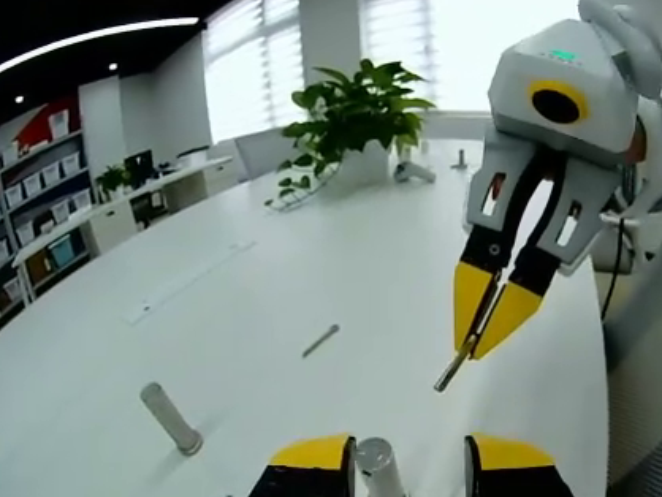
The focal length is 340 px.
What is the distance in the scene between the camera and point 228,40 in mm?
3437

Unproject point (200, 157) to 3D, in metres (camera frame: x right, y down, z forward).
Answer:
(-1.537, -1.061, 3.593)

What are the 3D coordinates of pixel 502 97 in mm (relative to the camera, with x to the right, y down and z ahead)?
(78, -76, 135)

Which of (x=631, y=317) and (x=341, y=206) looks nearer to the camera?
(x=631, y=317)

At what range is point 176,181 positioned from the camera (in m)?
3.413

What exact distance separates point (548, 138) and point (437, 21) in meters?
2.575

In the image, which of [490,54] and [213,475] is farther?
[490,54]

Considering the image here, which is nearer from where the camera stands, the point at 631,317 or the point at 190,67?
the point at 631,317

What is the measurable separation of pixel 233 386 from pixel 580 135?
323 mm

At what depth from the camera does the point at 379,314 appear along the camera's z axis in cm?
35.2

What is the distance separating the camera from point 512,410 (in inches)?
7.87

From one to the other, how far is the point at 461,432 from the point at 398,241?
0.358 metres

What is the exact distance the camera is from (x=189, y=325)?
40.2 centimetres

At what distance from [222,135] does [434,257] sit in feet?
13.751

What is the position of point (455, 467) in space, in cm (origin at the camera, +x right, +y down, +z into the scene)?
(7.5, 14.1, 17.2)

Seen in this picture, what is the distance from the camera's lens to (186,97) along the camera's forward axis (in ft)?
14.032

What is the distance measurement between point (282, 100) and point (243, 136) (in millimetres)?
2128

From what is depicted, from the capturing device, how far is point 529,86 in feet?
0.376

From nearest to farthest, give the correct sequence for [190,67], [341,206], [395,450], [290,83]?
1. [395,450]
2. [341,206]
3. [290,83]
4. [190,67]

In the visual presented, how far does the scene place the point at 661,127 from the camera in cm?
12.5

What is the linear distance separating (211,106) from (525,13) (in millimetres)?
3704

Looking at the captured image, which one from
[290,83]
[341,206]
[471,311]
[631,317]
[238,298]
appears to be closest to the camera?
[471,311]

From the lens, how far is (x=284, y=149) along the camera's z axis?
1535 mm
